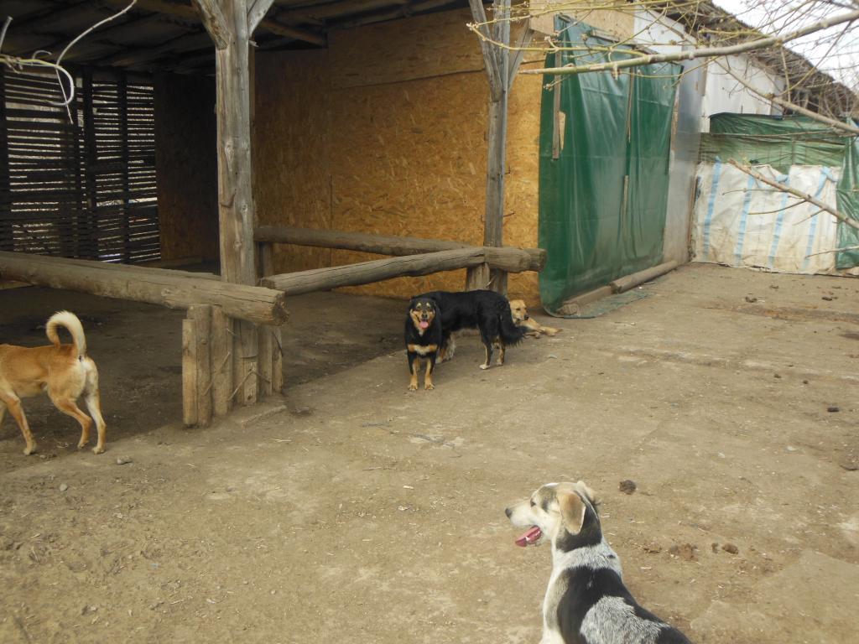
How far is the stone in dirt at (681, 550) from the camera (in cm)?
386.7
